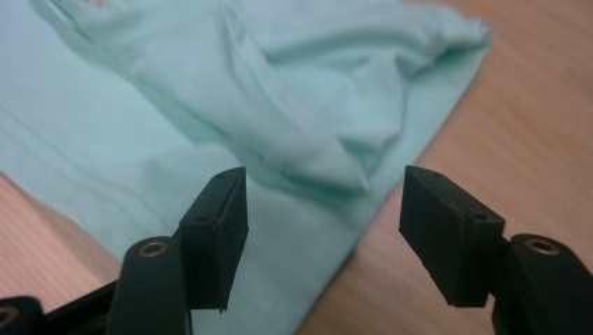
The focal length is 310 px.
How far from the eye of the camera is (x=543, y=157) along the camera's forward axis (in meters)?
0.180

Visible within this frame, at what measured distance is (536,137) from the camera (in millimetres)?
186

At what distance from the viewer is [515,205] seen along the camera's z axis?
16.6 centimetres

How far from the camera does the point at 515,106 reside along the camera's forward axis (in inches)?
7.64

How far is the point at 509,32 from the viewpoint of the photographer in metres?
0.221

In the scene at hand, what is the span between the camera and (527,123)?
0.189 m

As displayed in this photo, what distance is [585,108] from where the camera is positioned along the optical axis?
198mm

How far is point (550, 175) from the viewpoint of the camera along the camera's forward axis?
17.6 centimetres

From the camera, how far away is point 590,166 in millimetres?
179
